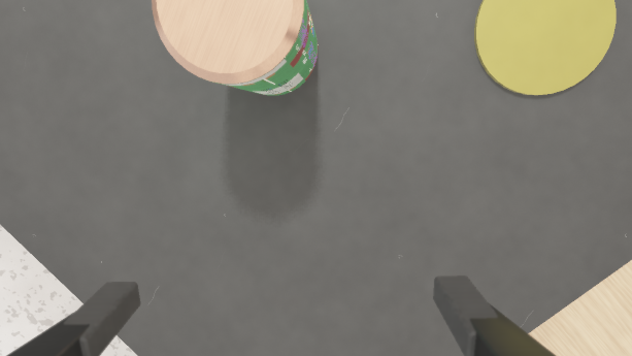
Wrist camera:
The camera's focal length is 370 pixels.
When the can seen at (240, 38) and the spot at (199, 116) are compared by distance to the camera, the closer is the can seen at (240, 38).
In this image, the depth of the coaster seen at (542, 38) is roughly 26cm.
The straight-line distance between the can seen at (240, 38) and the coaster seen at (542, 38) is 22cm.
